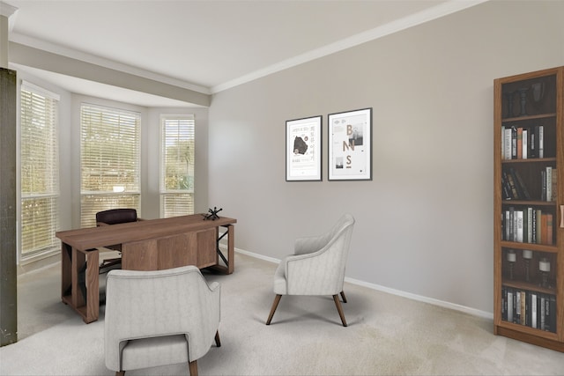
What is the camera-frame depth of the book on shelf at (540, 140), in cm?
209.6
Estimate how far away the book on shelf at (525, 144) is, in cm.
215.0
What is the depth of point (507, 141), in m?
2.207
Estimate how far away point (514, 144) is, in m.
2.188
